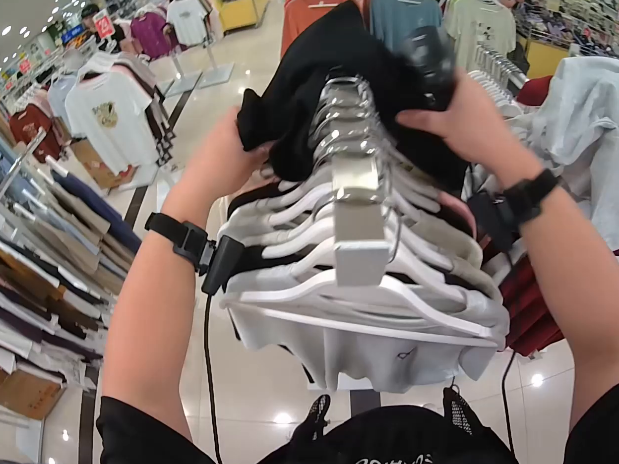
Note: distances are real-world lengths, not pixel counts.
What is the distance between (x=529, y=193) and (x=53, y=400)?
2249 mm

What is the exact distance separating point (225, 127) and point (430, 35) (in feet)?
0.857

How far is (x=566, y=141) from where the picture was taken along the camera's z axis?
260mm

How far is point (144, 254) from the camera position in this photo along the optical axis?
277 millimetres

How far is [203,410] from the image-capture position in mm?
1263

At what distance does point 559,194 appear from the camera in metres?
0.212

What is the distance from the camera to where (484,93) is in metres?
0.252

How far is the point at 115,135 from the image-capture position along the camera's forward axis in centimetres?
130.7

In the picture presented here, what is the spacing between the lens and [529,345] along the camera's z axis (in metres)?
0.717

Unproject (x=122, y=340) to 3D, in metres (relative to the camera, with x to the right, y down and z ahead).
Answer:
(-0.177, 0.102, 0.236)

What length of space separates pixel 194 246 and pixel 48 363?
88.9cm

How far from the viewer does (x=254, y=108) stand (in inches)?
13.64

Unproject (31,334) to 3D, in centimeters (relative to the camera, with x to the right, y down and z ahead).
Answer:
(-80.8, 28.8, 56.9)

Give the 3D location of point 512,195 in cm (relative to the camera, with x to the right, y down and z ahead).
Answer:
(19.4, -3.7, 24.3)

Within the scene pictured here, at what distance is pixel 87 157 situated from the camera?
2.074 m

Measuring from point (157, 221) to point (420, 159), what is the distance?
0.325 m

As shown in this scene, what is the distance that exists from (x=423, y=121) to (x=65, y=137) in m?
2.608
